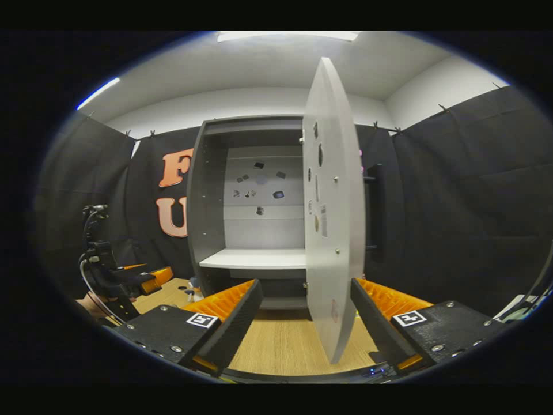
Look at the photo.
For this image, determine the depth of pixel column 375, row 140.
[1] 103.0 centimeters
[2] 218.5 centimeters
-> 1
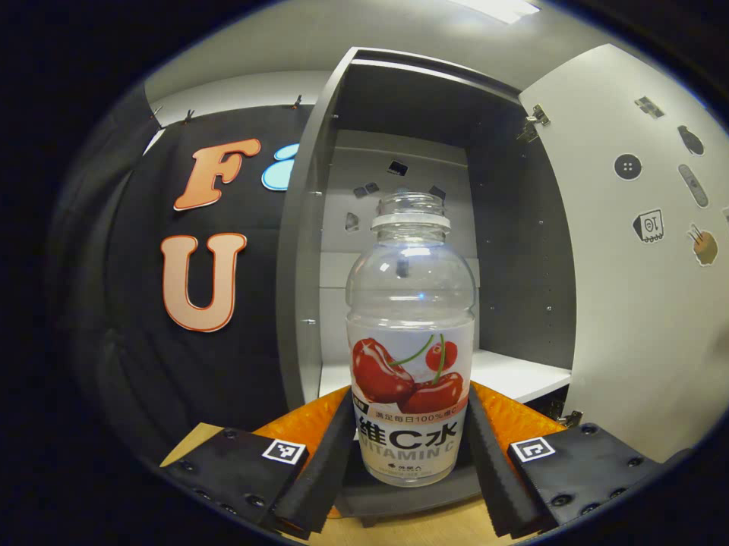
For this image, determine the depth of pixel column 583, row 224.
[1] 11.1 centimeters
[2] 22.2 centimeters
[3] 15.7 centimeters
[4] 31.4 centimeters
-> 2
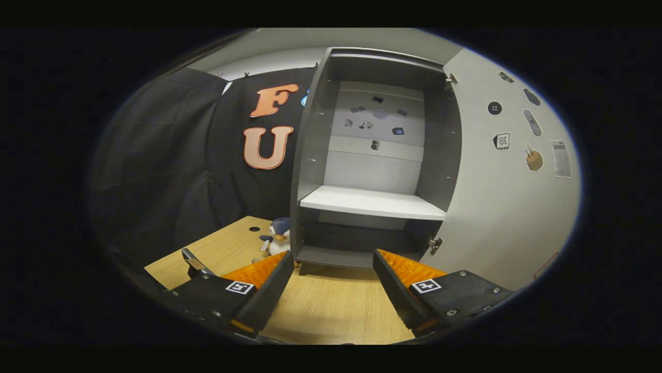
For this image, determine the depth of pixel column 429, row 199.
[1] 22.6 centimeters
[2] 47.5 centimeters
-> 2
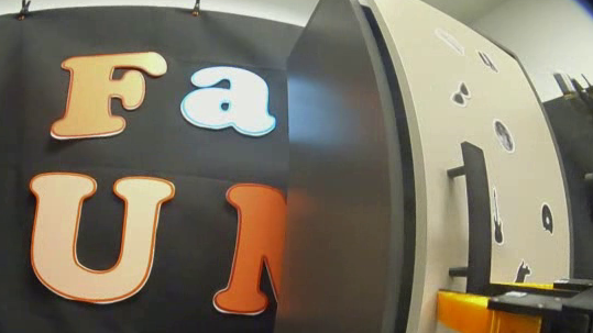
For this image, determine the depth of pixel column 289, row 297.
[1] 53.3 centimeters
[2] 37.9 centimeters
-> 1
